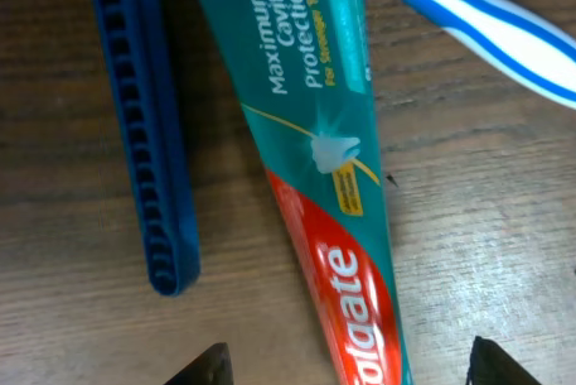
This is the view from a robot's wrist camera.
- How far forward along the gripper's pointing direction does the toothbrush at 523,46 sit relative to the gripper's fingertips (m)? Answer in JSON.
- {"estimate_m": 0.031}
- Horizontal and vertical move so the jaws point at the toothbrush at 523,46 (m)? Answer in JSON. Count left and down as positive.
- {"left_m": -0.043, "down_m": -0.068}
